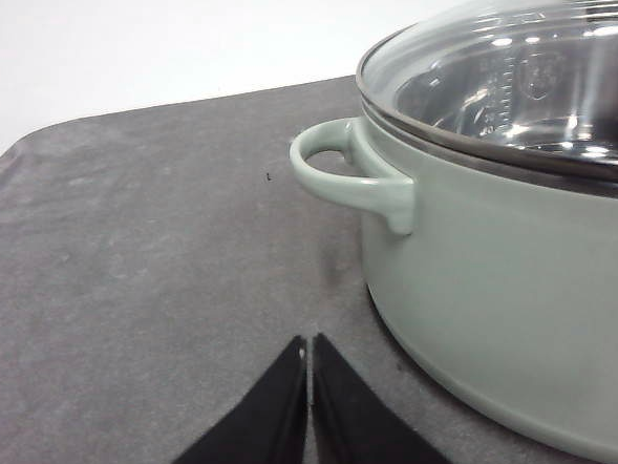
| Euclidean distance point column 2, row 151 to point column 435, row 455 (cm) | 82.8 |
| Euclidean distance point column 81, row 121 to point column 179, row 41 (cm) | 19.6 |
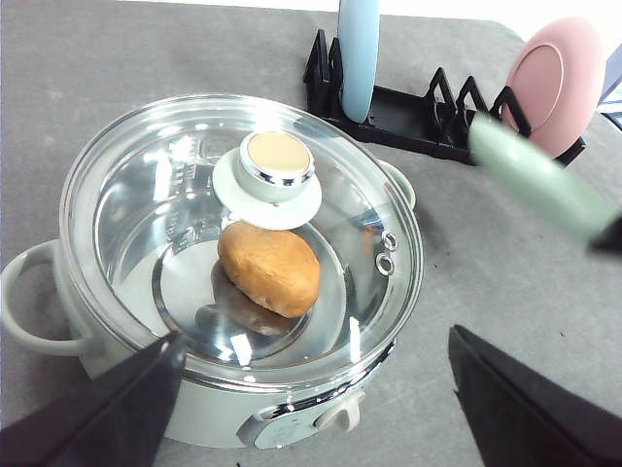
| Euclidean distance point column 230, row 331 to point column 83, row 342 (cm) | 13.4 |
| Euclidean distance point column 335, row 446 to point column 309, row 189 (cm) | 22.5 |
